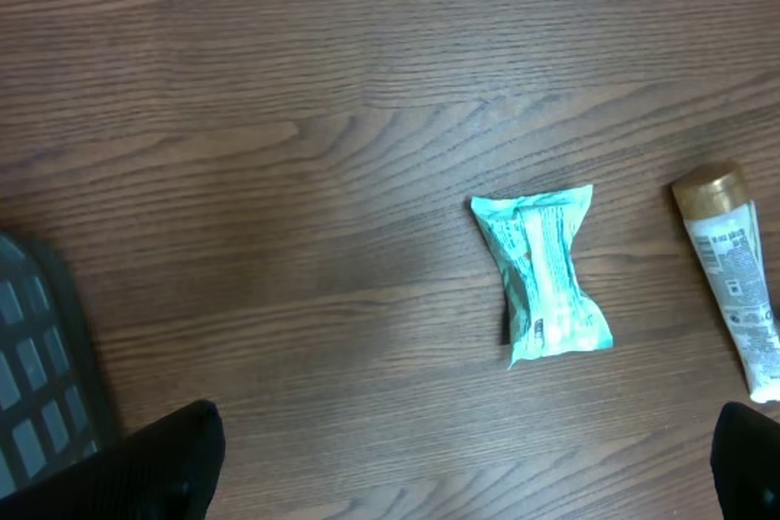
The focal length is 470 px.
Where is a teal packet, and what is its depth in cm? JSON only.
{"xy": [527, 224], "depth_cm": 33.5}
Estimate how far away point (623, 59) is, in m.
0.346
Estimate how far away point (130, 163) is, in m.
0.308
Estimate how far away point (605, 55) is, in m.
0.344
